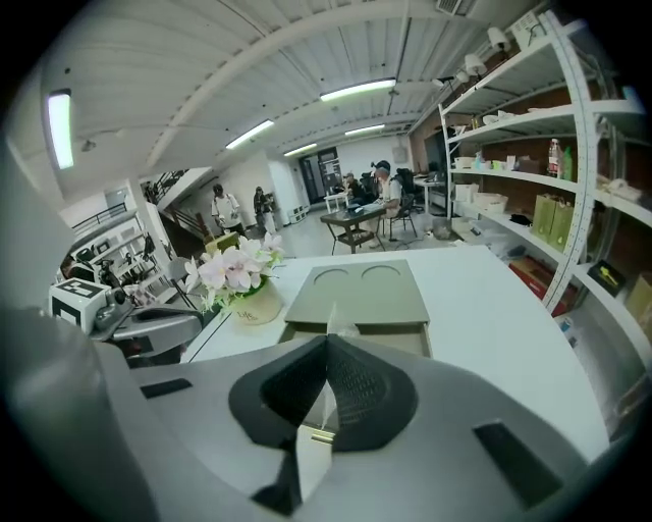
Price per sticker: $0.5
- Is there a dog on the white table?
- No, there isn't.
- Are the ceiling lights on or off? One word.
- On
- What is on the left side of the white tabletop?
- It is a pot of pink and white flowers.
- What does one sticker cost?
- $0.5 per sticker
- How far into the scene is the spot at pixel 458,268, counting from the camera? Measure in feet. No need to be exact.
- approximately 1 foot
- distance from camera to the point near 361,295? Measure in feet. No need to be exact.
- approximately 1 foot
- How far does the point near 361,295 sit from the spot at pixel 460,220? Measure in feet. No need to be exact.
- approximately 8 feet
